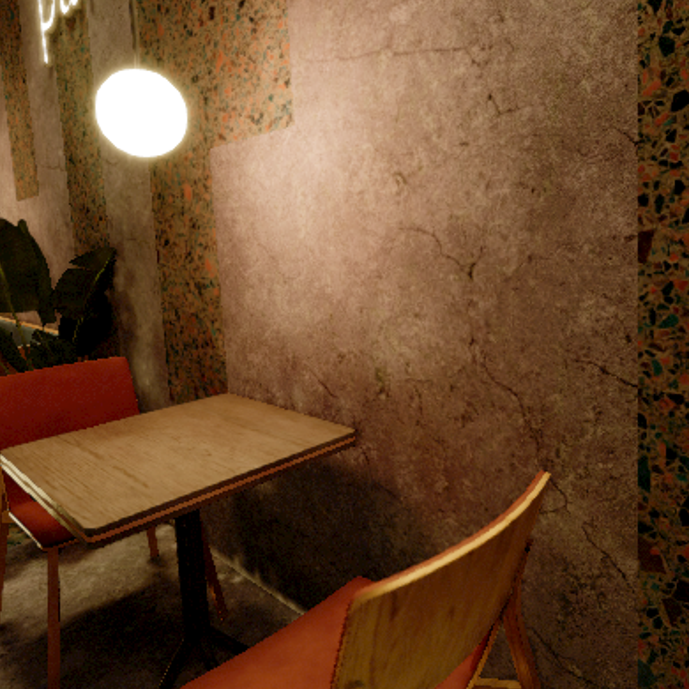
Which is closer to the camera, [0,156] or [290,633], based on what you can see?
[290,633]

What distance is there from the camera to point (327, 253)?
1626 mm

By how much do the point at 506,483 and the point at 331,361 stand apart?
0.64 meters

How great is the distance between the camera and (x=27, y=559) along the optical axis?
261 centimetres

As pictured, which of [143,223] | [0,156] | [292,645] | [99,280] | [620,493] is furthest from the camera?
[0,156]

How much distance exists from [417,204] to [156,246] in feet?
4.82

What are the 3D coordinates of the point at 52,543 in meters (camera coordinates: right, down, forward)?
(-0.79, 0.54, 1.73)

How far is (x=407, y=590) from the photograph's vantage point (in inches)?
27.7

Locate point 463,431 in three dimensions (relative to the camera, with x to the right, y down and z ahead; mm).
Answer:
(292, 206, 1353)

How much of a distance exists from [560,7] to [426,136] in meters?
0.40

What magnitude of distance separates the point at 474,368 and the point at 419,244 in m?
0.33

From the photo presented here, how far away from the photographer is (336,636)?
121 centimetres

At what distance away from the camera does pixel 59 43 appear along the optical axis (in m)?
2.94

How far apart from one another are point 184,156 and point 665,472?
1.91 metres

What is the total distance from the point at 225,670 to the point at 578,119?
124cm

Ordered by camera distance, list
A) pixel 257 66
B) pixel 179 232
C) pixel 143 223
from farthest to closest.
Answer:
pixel 143 223 > pixel 179 232 > pixel 257 66

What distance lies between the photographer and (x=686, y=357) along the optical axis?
935 mm

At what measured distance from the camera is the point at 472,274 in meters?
1.25

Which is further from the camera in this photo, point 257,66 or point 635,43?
point 257,66

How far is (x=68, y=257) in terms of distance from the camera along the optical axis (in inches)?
130

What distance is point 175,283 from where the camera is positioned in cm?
237

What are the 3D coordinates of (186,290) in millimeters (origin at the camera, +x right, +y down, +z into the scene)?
(-609, -223, 2312)
